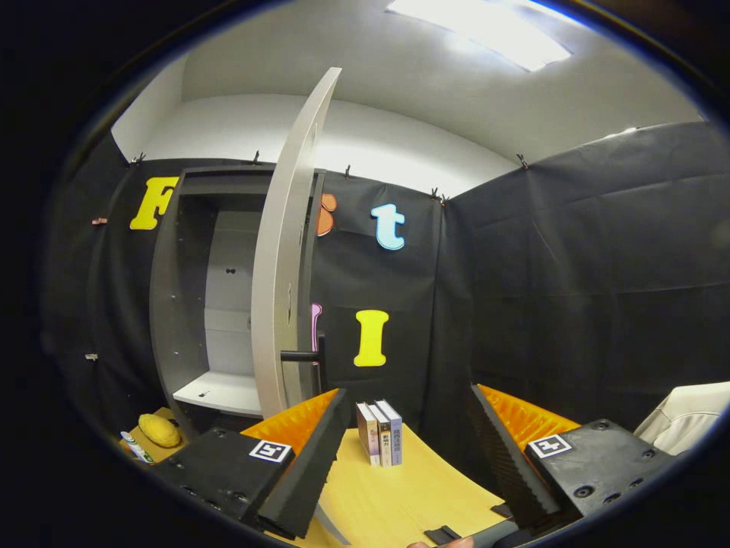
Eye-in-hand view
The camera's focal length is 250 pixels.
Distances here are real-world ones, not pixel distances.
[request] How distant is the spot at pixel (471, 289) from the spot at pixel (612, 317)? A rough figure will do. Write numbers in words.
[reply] Six hundred sixty-four millimetres.
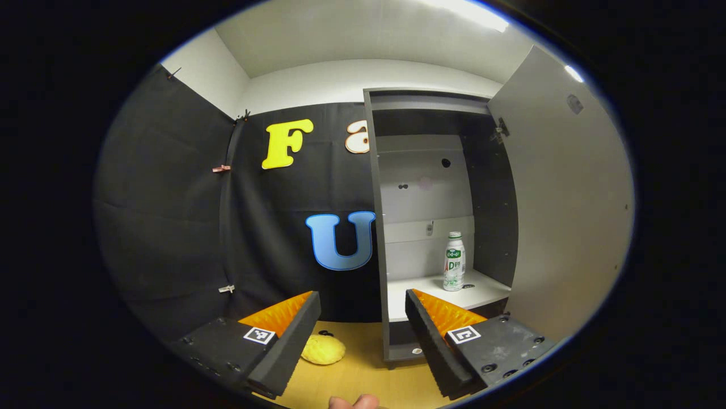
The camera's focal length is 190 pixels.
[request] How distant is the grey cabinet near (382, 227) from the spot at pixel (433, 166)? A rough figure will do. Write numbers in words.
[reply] Four hundred forty-eight millimetres.
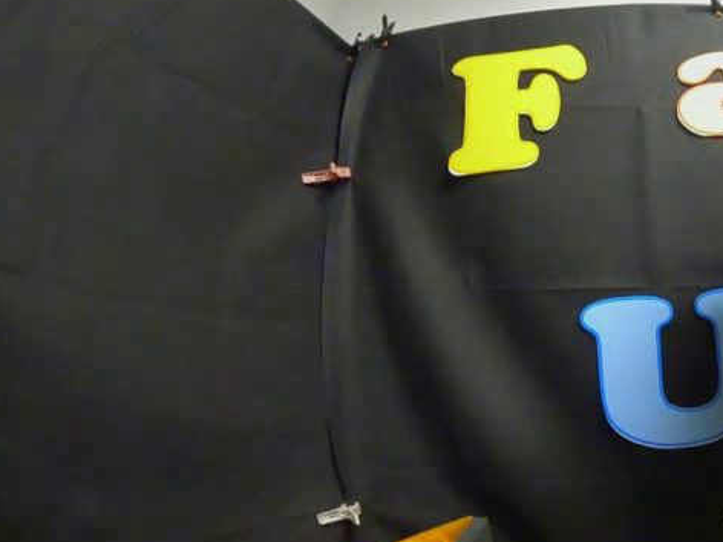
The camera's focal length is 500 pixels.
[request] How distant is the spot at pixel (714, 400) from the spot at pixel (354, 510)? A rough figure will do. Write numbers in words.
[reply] Seven hundred twenty-nine millimetres.
